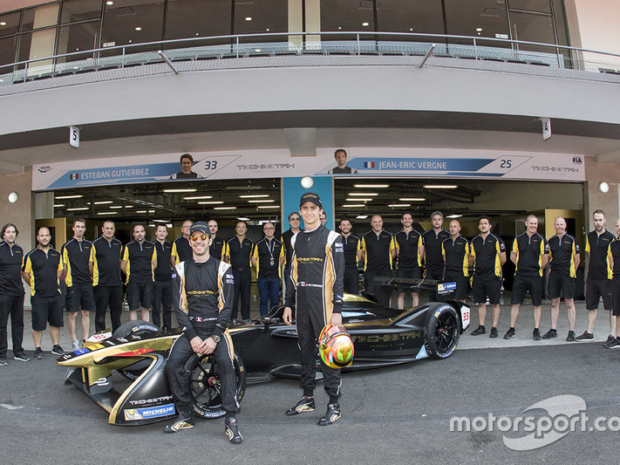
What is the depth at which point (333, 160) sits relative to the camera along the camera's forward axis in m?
9.66

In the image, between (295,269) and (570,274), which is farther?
(570,274)

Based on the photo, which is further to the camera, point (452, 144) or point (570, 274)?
point (452, 144)

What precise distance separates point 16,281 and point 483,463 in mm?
5607

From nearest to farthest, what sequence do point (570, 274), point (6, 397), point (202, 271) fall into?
point (202, 271) → point (6, 397) → point (570, 274)

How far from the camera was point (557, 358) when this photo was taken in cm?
517

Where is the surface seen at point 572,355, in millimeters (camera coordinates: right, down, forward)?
(3117, 1460, 5288)

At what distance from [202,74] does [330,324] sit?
205 inches

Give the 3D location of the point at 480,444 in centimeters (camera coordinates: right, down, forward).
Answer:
(115, 142, 299)

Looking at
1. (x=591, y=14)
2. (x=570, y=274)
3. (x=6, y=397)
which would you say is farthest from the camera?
(x=591, y=14)

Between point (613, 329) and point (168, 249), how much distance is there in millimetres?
6395

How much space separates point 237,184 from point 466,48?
5.33 m

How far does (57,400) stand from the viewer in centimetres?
406

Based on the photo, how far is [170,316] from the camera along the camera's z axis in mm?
7037

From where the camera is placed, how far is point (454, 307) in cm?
545

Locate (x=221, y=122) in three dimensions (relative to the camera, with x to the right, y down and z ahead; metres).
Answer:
(-1.50, -1.85, 7.49)

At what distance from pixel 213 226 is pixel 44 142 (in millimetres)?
3484

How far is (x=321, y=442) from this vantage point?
121 inches

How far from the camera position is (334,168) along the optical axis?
31.4 ft

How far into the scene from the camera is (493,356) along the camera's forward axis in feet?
17.5

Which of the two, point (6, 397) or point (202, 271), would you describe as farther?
point (6, 397)

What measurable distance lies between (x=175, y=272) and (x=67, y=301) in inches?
141

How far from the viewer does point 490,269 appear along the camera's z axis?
660 centimetres
